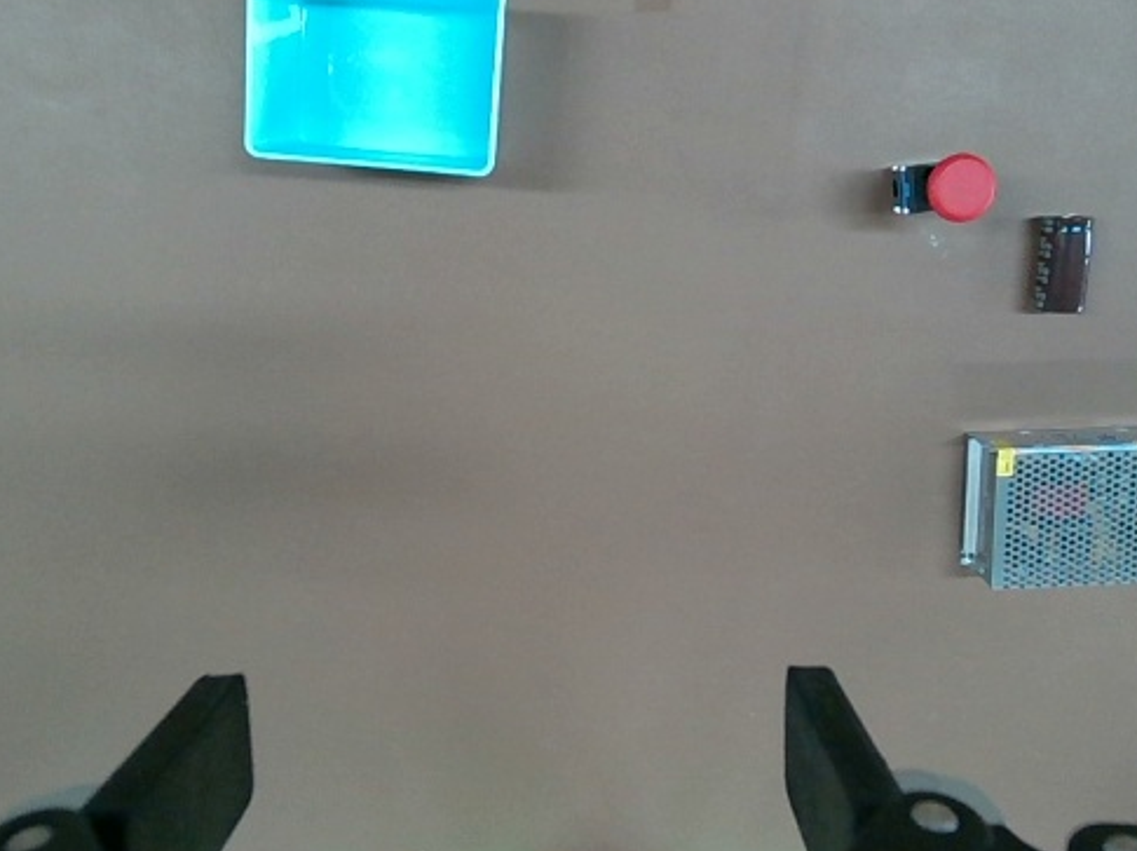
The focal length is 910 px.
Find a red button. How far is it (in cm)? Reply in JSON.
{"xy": [960, 186], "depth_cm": 50.9}
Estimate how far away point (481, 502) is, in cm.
62.6
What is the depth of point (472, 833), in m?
0.676
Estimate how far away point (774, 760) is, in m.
0.661
